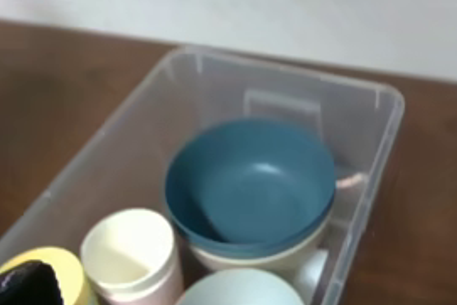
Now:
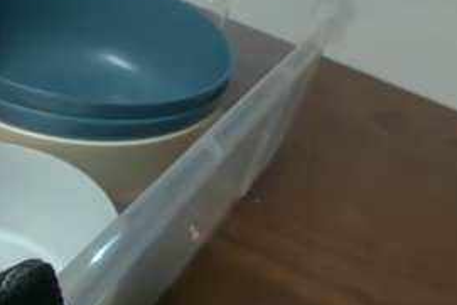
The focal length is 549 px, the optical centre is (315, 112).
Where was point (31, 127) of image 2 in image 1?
[245, 260]
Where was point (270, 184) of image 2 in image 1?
[379, 216]
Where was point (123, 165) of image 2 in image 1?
[298, 254]
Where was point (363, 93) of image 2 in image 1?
[434, 103]
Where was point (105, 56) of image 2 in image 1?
[258, 166]
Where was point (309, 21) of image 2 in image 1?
[375, 111]
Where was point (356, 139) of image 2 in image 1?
[434, 154]
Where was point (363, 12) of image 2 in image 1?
[419, 39]
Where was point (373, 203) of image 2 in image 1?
[451, 210]
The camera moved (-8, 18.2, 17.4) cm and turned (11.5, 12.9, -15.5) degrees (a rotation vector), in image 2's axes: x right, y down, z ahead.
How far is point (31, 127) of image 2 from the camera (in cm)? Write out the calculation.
Same point in image 1: (245, 260)
Lens distortion: small
Corrected for the turn = (245, 260) rotated by (-11.5, -12.9, 15.5) degrees = (43, 354)
Shift in y = 354 − 127 = 227 px
Pixels from centre = 354 − 112 = 242 px
Depth = (focal length × move down − pixels from centre × move ahead) ÷ shift = (549 × 18.2 − 242 × 17.4) ÷ 227 = (9991.8 − 4210.8) ÷ 227 = 5781 ÷ 227 = 25.5 cm
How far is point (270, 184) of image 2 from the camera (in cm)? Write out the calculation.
Same point in image 1: (379, 216)
Lens distortion: small
Corrected for the turn = (379, 216) rotated by (-11.5, -12.9, 15.5) degrees = (208, 334)
Shift in y = 334 − 184 = 150 px
Pixels from centre = 334 − 112 = 222 px
Depth = (focal length × move down − pixels from centre × move ahead) ÷ shift = (549 × 18.2 − 222 × 17.4) ÷ 150 = (9991.8 − 3862.8) ÷ 150 = 6129 ÷ 150 = 40.9 cm
